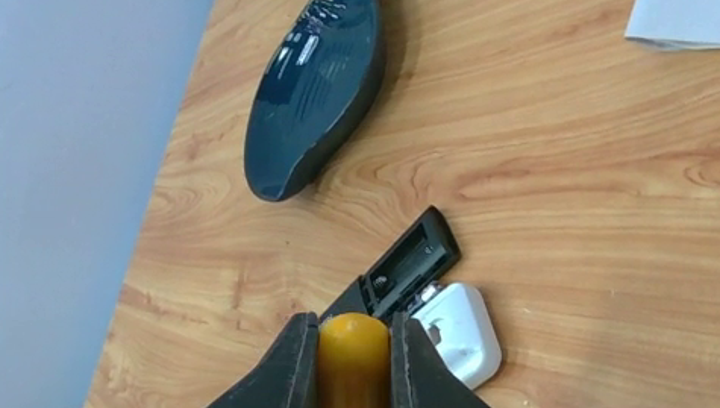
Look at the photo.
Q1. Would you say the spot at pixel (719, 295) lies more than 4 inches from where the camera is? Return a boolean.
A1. True

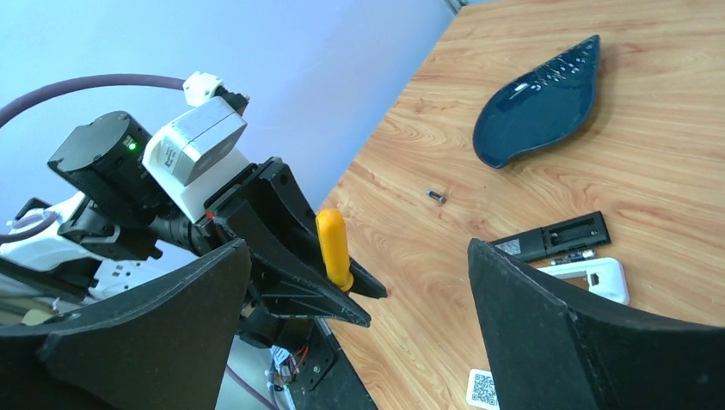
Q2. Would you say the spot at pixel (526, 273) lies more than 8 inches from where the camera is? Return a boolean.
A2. False

